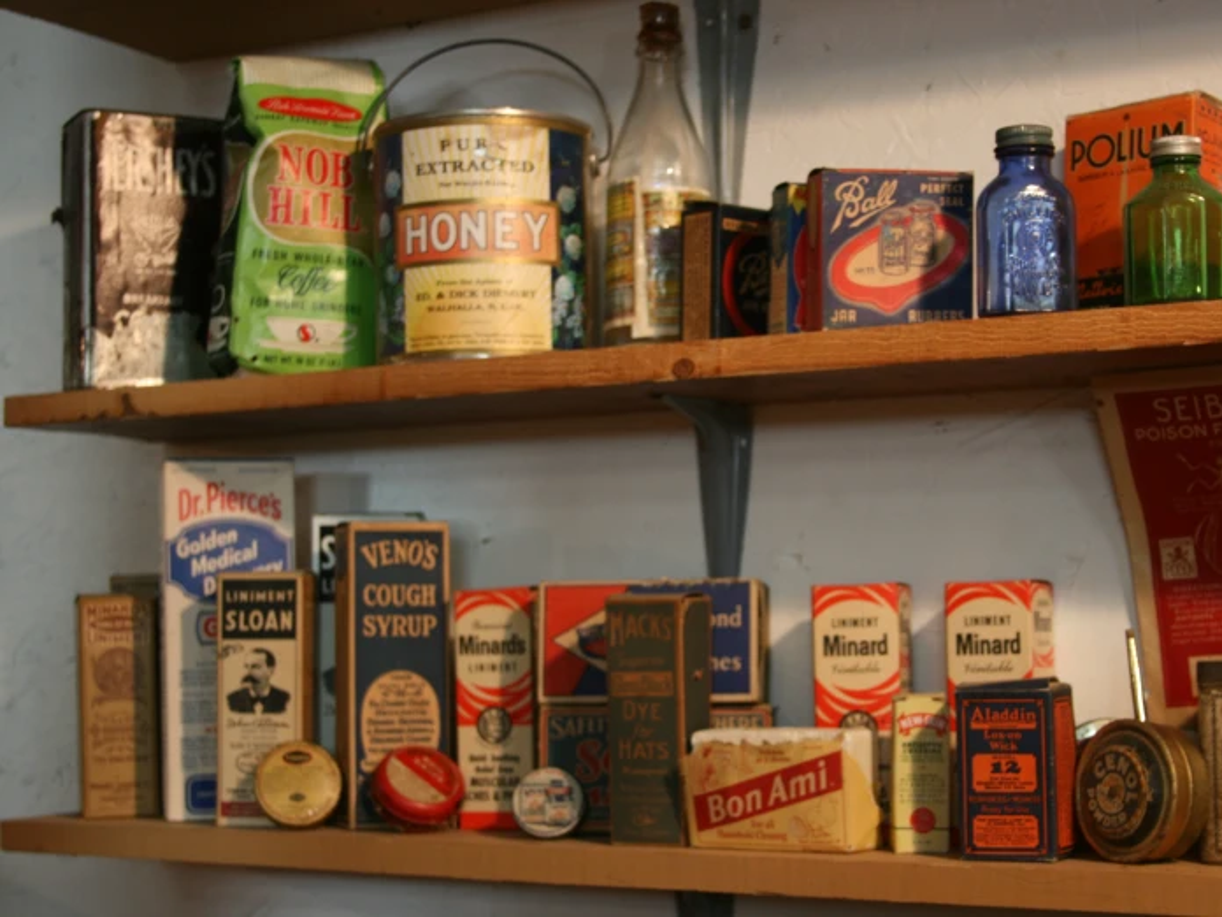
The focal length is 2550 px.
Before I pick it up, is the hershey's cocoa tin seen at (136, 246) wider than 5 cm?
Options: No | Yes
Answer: Yes
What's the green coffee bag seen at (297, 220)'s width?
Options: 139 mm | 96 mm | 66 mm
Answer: 96 mm
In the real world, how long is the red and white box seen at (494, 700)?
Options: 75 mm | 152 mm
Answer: 152 mm
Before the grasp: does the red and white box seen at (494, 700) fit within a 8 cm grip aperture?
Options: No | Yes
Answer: Yes
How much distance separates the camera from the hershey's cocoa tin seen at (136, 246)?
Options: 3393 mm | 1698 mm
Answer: 1698 mm
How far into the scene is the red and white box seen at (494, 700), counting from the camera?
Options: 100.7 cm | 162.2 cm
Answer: 162.2 cm
